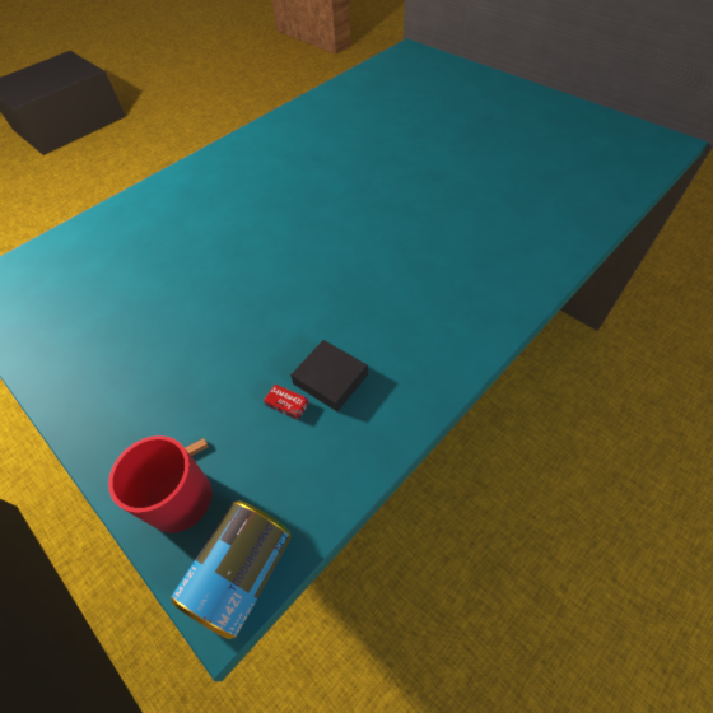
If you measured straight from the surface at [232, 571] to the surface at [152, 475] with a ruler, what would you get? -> 0.18 m
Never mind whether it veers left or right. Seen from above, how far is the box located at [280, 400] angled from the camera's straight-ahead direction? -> 59 degrees
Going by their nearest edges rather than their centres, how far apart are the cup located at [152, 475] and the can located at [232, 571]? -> 0.04 m
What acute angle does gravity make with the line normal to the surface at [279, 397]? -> 1 degree
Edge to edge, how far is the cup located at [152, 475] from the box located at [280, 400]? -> 0.11 m
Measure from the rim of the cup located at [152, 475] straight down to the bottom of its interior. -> 0.08 m
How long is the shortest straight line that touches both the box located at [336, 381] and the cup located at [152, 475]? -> 0.16 m
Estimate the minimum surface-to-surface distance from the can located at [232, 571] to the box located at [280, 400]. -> 0.13 m
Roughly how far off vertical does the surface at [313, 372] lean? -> 90 degrees
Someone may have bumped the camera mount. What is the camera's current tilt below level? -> 55 degrees
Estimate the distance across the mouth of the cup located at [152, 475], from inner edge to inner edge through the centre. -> 0.07 m
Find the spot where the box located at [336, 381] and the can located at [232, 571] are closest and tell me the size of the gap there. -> 0.16 m
